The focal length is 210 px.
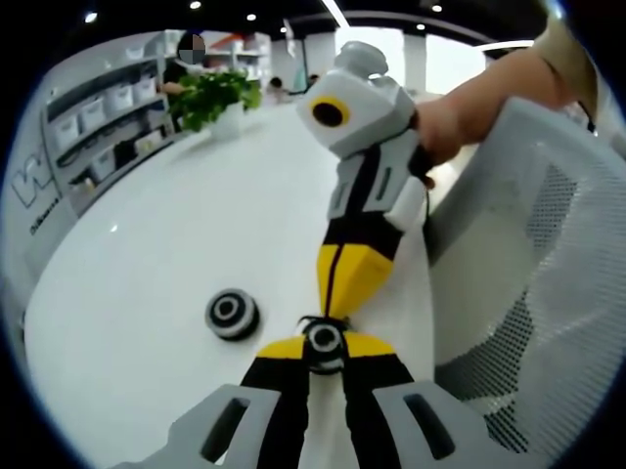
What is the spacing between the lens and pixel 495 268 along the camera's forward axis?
0.15 m

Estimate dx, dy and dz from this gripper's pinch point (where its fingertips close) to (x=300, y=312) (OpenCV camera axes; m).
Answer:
(-0.019, 0.000, 0.045)

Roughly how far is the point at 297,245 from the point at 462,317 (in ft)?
0.64

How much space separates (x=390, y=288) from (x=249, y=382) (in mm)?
139

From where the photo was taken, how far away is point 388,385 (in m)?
0.06

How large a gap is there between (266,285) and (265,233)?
7.4 cm

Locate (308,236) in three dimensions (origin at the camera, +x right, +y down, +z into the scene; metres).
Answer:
(-0.012, -0.003, 0.225)

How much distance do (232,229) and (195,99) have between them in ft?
2.00

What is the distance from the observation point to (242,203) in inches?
11.35

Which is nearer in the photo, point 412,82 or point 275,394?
point 275,394

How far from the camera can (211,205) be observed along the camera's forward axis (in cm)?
29.6

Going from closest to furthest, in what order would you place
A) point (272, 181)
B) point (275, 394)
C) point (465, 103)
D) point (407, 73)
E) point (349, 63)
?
point (275, 394) → point (349, 63) → point (465, 103) → point (272, 181) → point (407, 73)

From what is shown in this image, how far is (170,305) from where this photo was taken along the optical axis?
0.543 feet

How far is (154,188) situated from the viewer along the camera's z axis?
0.42m

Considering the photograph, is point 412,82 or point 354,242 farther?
point 412,82

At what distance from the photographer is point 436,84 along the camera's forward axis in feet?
10.66

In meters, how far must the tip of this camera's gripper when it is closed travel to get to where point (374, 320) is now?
0.05

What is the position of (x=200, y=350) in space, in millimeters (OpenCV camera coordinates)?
(-100, 92, 134)

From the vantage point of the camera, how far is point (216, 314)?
0.14 meters

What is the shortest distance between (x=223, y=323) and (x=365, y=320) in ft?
0.35

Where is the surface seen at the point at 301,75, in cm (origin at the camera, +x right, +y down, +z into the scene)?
(-17.1, -154.8, 150.4)

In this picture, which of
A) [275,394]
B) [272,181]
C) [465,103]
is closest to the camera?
[275,394]

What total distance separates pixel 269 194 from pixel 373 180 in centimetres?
18.9

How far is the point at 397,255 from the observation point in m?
0.20

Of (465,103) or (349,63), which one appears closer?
(349,63)

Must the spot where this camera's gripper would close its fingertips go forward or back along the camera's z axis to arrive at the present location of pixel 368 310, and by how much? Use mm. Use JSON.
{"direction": "forward", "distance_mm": 41}

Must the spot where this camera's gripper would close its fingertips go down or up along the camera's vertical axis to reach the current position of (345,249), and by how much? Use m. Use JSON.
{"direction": "up", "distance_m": 0.053}
